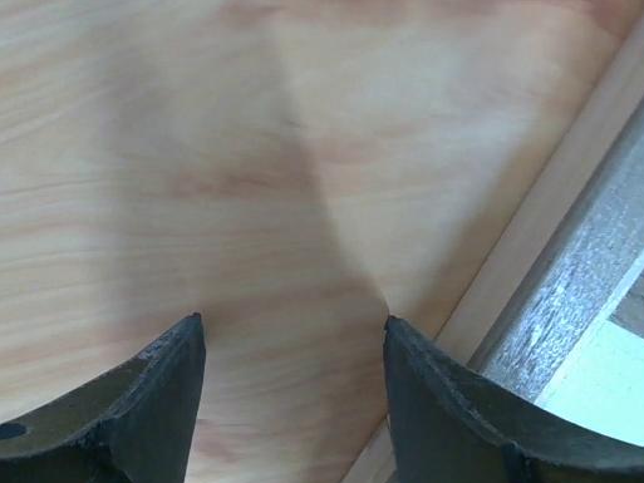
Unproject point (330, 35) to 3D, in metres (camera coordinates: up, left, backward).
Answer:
(0.049, -0.002, -0.131)

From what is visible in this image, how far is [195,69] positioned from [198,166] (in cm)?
2.3

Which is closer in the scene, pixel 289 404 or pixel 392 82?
pixel 392 82

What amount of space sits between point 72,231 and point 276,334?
61mm

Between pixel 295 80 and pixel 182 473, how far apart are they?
94 millimetres

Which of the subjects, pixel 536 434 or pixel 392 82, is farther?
pixel 392 82

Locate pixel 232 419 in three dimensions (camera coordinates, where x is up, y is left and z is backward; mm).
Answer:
(-53, 26, -157)

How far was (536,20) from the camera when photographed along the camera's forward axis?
0.133 meters

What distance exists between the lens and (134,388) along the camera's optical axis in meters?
0.091

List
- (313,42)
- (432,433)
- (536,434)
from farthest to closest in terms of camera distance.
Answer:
(313,42), (432,433), (536,434)

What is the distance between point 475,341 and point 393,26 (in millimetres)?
78

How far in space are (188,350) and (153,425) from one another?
0.030 meters

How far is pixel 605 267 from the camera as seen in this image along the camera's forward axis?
0.122 meters

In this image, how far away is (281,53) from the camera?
13.1 centimetres

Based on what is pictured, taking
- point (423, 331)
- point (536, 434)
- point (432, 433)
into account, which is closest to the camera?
point (536, 434)

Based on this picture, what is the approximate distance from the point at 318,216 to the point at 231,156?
0.027m

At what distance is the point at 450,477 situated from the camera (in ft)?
0.277

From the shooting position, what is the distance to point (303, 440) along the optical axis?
0.527 feet

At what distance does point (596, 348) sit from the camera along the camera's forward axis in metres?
0.128

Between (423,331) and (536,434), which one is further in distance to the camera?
(423,331)

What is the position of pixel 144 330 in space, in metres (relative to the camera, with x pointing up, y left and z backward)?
(-0.025, 0.049, -0.148)

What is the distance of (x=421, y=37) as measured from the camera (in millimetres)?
132

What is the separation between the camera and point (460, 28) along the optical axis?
13.2cm
